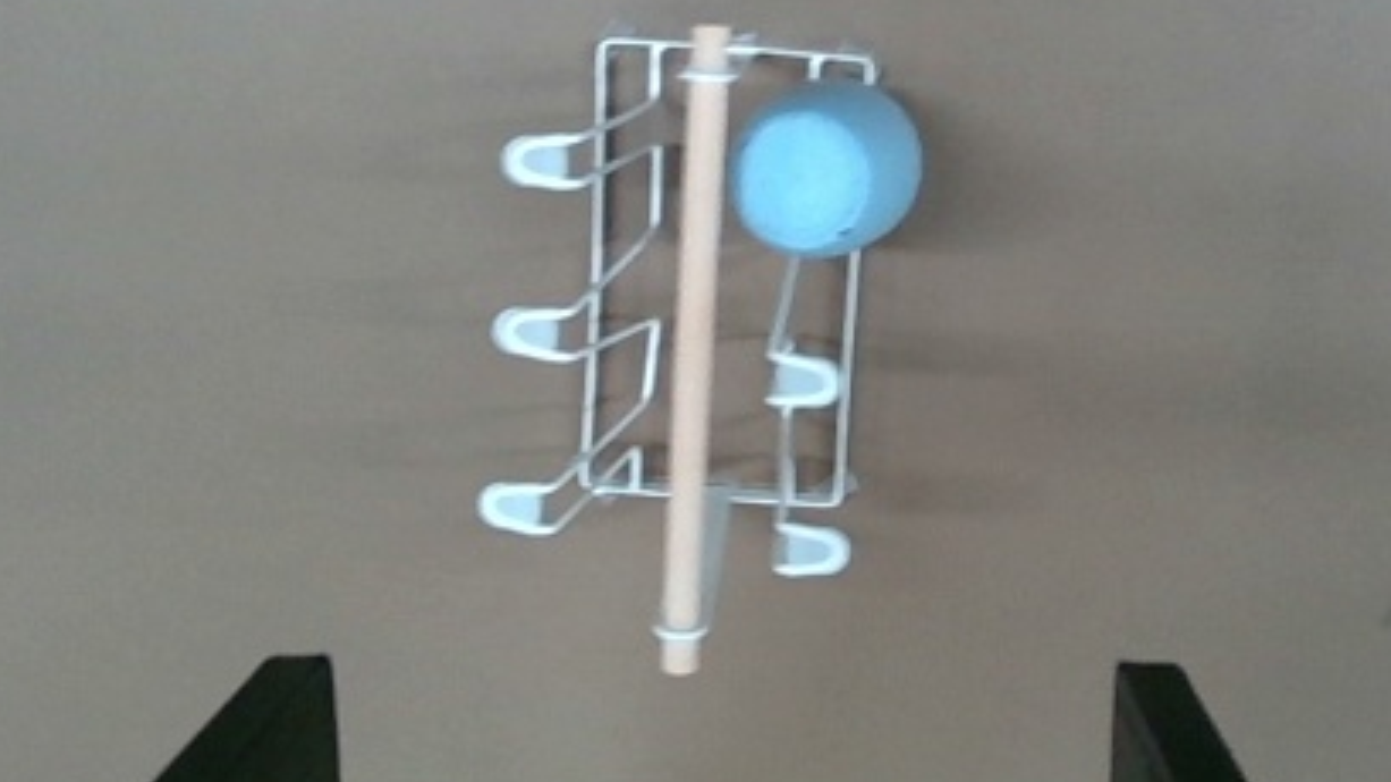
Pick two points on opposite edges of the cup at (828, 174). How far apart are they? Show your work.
True size ≈ 6.6 cm
Opposite edges: (828, 83), (828, 256)
Size in pixels = 256 − 83 = 173 px
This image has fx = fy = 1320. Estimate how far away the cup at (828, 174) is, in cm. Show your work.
Distance = focal length × true size ÷ size in pixels = 1320 × 6.6 ÷ 173 = 50.4 cm
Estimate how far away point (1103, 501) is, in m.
0.678
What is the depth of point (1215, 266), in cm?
65.4
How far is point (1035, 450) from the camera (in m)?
0.674
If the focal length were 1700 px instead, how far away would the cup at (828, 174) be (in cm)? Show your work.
Distance = focal length × true size ÷ size in pixels = 1700 × 6.6 ÷ 173 = 64.9 cm
